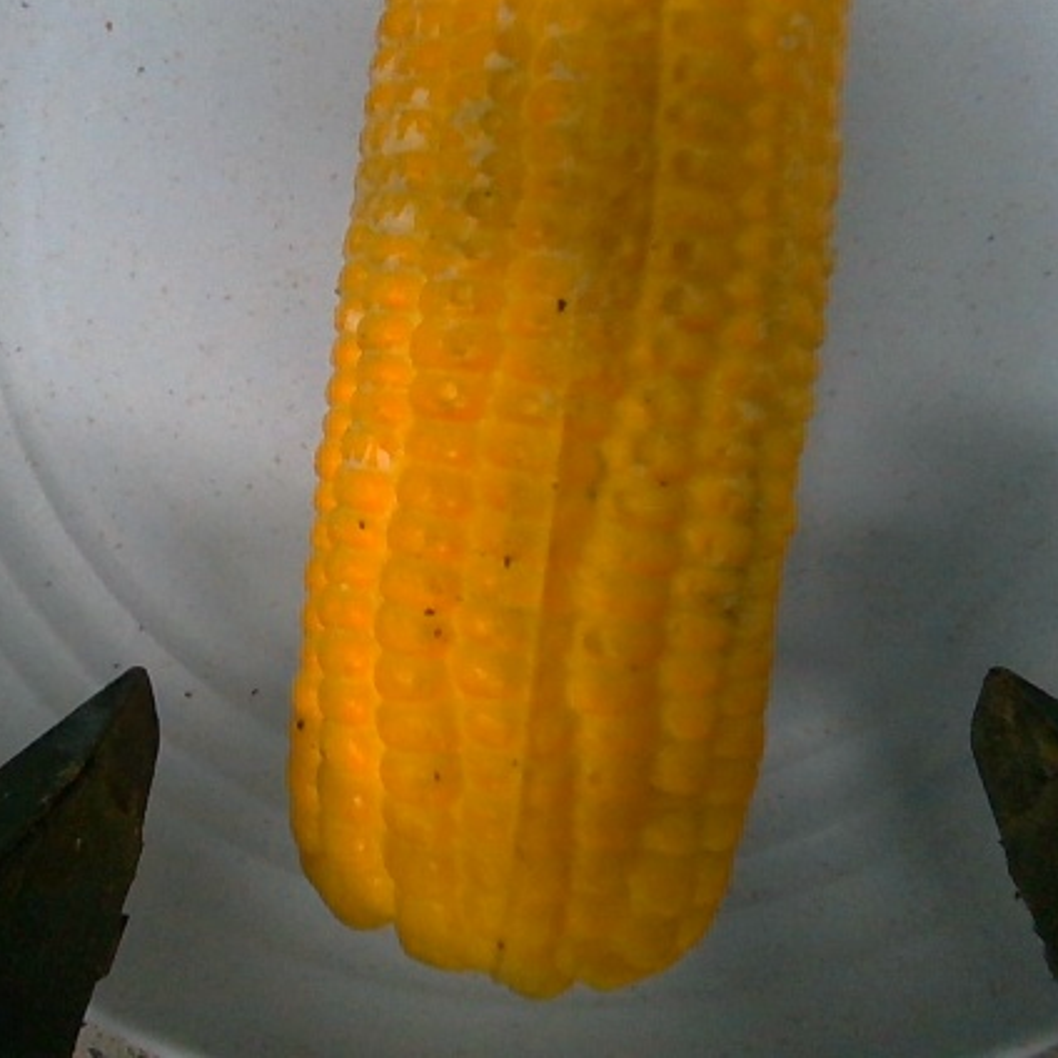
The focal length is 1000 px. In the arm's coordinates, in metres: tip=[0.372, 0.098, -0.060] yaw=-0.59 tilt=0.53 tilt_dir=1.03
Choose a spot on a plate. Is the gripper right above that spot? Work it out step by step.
Plate: at (11, 123)
Spot straight below the gripper: (543, 693)
Gap right in the image ≈ -0.068 m
Gap up in the image ≈ 0.066 m
Image right, in the arm's axes = (cos(yaw), sin(yaw)) = (cos(-0.59), sin(-0.59)) = (0.831, -0.556)
Image up, in the arm's axes = (-sin(yaw), cos(yaw)) = (0.556, 0.831)
Move = gap right × image right + gap up × image up = -0.068 × (0.831, -0.556) + 0.066 × (0.556, 0.831) = (-0.020, 0.093) m
Target = tip + move = (0.372, 0.098) + (-0.020, 0.093) = (0.352, 0.191) m
Length of the move = √((-0.020)² + 0.093²) = 0.095 m
Lined up (within 0.02 m)? 0.095 ≥ 0.02, so no
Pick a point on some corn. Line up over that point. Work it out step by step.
Corn: at (590, 265)
Spot straight below the gripper: (543, 693)
Gap right in the image ≈ 0.003 m
Gap up in the image ≈ 0.039 m
Image right, in the arm's axes = (cos(yaw), sin(yaw)) = (cos(-0.59), sin(-0.59)) = (0.831, -0.556)
Image up, in the arm's axes = (-sin(yaw), cos(yaw)) = (0.556, 0.831)
Move = gap right × image right + gap up × image up = 0.003 × (0.831, -0.556) + 0.039 × (0.556, 0.831) = (0.024, 0.031) m
Target = tip + move = (0.372, 0.098) + (0.024, 0.031) = (0.396, 0.129) m
Length of the move = √(0.024² + 0.031²) = 0.039 m
Lined up before the move (within 0.02 m)? 0.039 ≥ 0.02, so no
